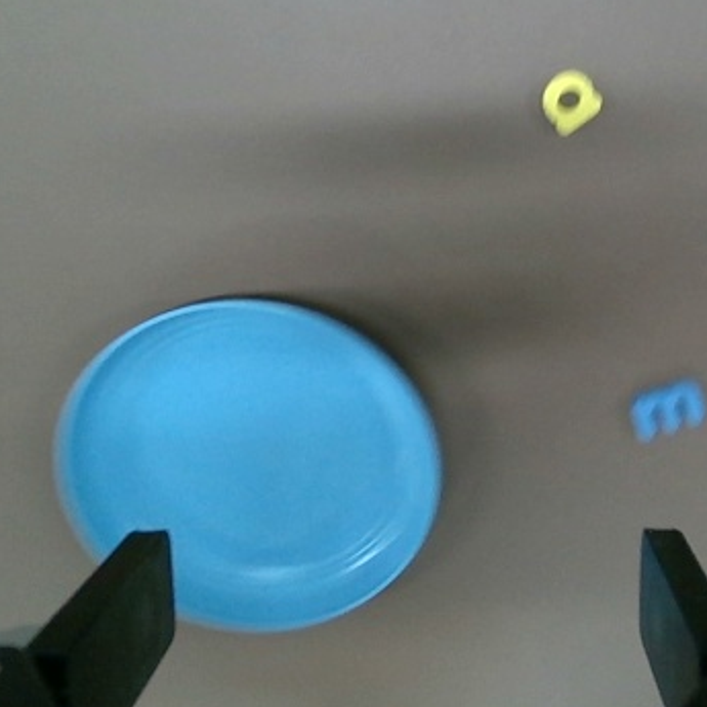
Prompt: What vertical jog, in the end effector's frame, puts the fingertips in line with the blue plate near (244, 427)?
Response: The gripper should go 2.3 in down.

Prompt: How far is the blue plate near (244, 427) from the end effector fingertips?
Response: About 11.4 in from the blue plate near (244, 427).

